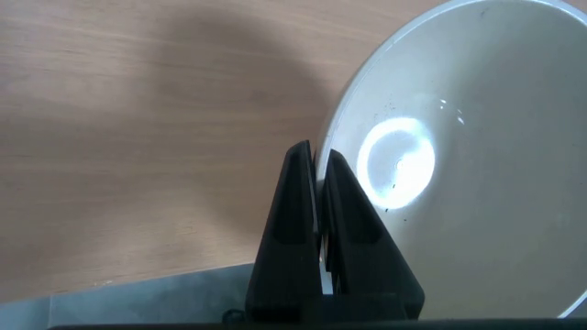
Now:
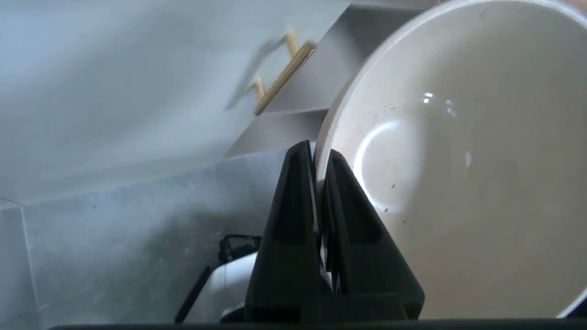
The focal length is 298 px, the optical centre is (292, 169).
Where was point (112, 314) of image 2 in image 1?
out of view
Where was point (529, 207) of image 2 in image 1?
out of view
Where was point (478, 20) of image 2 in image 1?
moved
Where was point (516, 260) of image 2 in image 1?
out of view
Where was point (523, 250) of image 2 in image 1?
out of view
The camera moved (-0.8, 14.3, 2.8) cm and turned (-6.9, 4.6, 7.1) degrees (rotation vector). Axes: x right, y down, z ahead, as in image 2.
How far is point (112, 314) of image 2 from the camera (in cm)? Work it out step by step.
Same point in image 1: out of view, so can't triangulate
Estimated depth ~ 69.6 cm
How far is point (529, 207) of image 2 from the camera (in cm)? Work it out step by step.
Same point in image 1: out of view, so can't triangulate
Estimated depth ~ 16.6 cm
